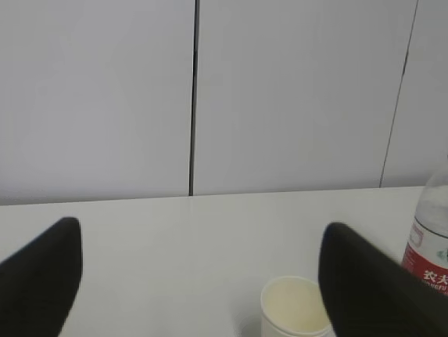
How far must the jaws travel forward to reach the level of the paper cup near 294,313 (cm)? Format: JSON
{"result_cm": 21.2}
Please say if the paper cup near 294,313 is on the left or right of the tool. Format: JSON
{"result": "right"}
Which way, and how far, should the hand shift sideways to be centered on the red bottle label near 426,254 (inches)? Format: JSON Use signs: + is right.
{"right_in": 10.0}
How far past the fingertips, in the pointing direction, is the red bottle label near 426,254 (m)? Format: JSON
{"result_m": 0.262}
